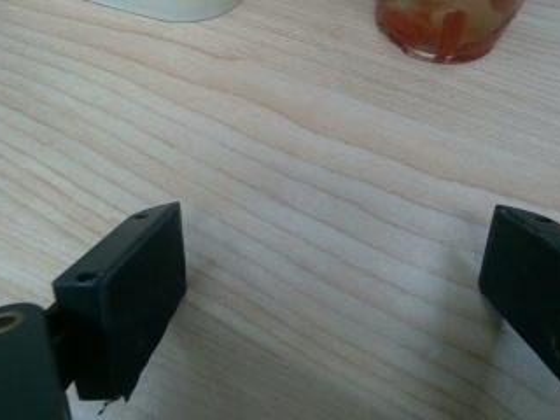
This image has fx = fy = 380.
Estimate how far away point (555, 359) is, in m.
0.069
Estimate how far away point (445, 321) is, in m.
0.097
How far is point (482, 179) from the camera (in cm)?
11.6
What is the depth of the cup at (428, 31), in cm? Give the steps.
Physical size ≈ 4.1 cm
Endpoints: (384, 31), (503, 31)
Size in pixels = 503 − 384 = 119 px
Depth = focal length × physical size ÷ size in pixels = 380 × 4.1 ÷ 119 = 13.1 cm
